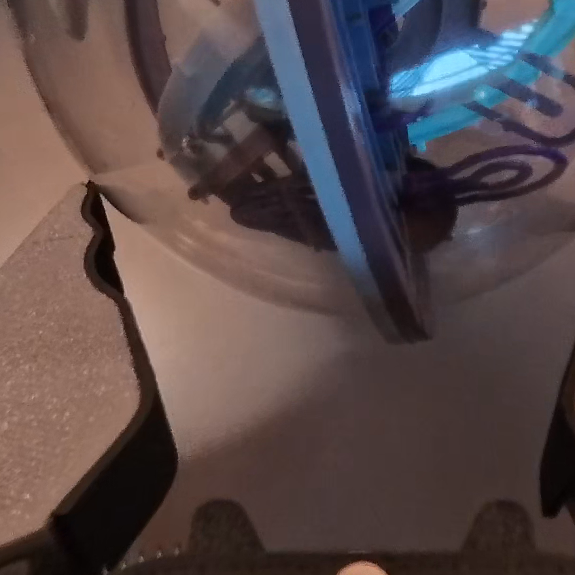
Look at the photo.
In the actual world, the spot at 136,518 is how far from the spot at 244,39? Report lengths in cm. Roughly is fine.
7
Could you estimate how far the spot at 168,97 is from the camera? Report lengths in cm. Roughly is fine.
9
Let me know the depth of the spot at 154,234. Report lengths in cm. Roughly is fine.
12
